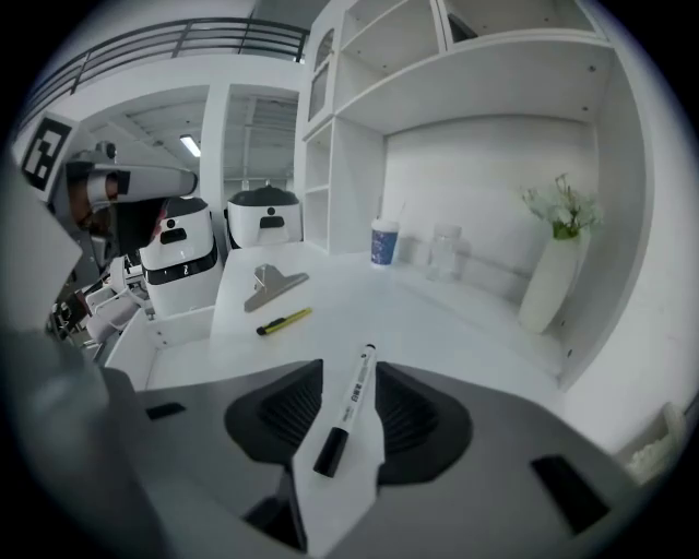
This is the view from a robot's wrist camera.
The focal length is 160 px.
depth reading for the spot at (x=270, y=165) = 4127 millimeters
real distance the spot at (x=326, y=402) to the spot at (x=399, y=389) = 103 millimeters
the spot at (x=326, y=402) z-depth = 141 millimeters
